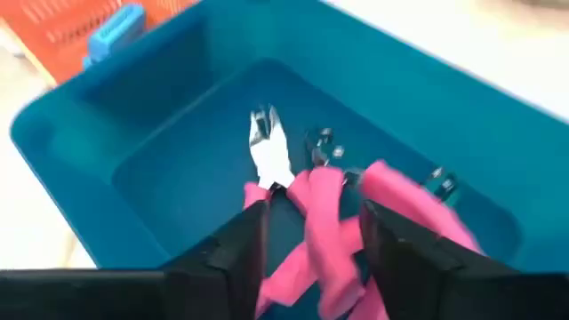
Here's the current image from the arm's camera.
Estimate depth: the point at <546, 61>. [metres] Maybe 0.22 m.
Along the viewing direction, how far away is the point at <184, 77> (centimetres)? Looks like 22 cm.
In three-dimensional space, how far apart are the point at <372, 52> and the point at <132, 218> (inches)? I'd say 7 in.
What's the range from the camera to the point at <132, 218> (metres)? 0.18 m from the camera.
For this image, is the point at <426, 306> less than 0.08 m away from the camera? yep
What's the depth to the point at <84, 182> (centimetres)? 16 cm from the camera.
